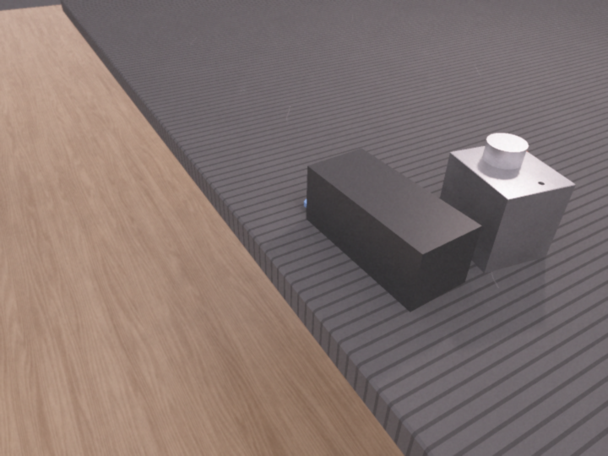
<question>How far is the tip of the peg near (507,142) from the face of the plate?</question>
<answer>1.6 centimetres</answer>
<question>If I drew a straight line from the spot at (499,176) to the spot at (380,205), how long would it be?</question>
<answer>9.8 centimetres</answer>
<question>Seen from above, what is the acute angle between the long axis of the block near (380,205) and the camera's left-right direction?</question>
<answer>56 deg</answer>
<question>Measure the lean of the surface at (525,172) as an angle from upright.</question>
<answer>90 deg</answer>
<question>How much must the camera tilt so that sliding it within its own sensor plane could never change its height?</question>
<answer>53 deg</answer>
